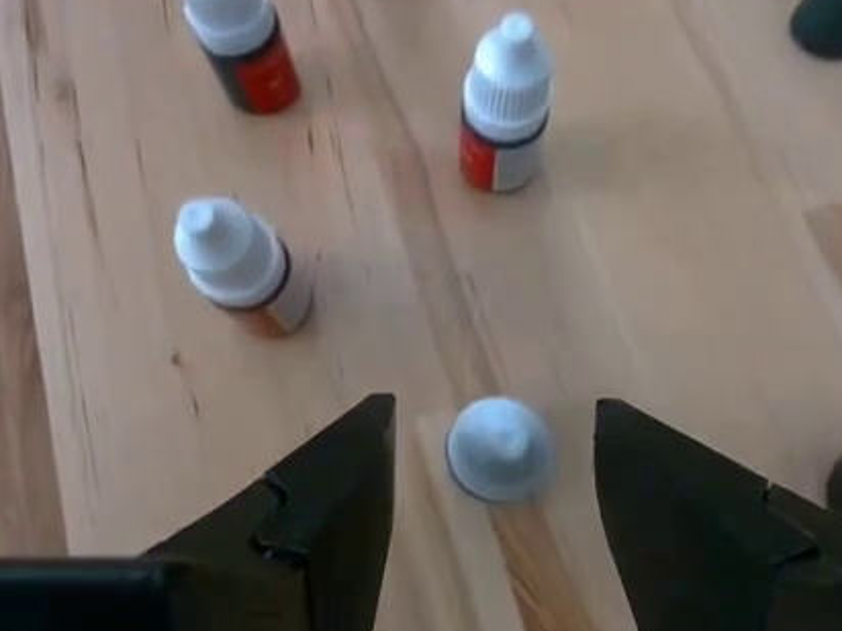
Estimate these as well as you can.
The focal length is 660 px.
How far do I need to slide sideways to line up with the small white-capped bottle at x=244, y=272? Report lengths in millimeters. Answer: 46 mm to the left
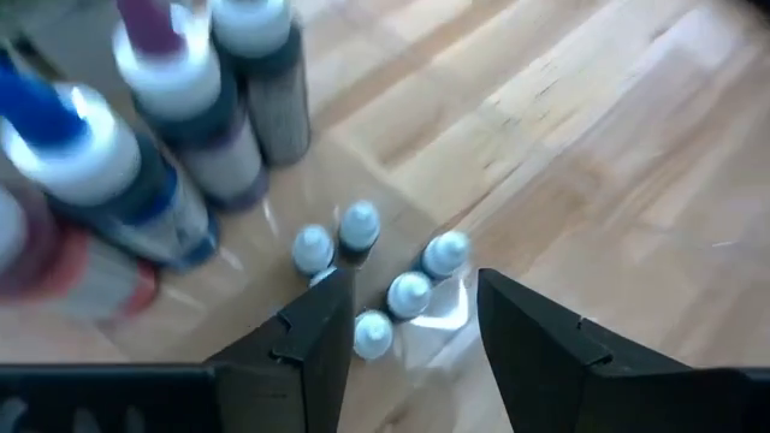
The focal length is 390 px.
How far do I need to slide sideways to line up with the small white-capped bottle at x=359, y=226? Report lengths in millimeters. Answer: 23 mm to the left
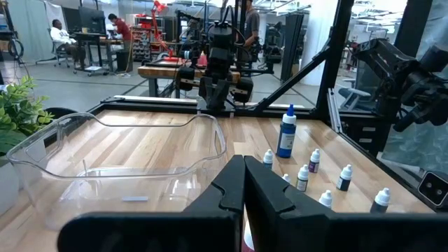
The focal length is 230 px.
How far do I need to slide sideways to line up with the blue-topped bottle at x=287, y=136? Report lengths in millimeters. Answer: 113 mm to the right
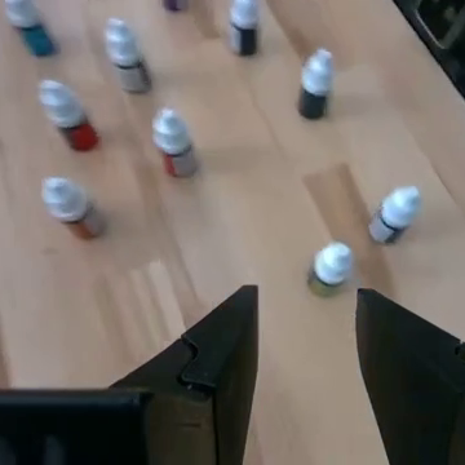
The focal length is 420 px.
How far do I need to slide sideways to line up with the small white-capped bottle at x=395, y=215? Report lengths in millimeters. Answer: 49 mm to the right
